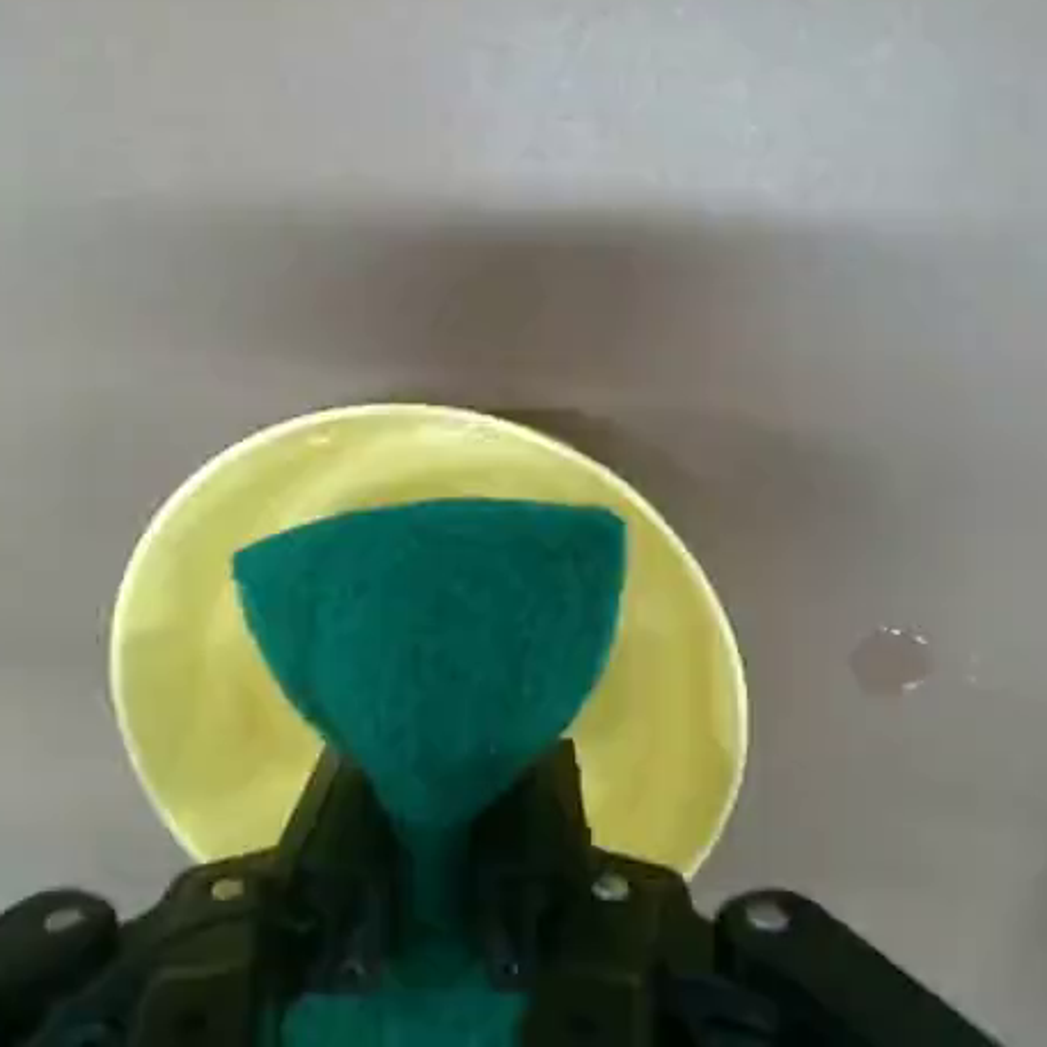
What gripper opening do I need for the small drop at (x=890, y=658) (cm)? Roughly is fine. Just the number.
2
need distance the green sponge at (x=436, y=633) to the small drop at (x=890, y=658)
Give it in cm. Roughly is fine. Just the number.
12
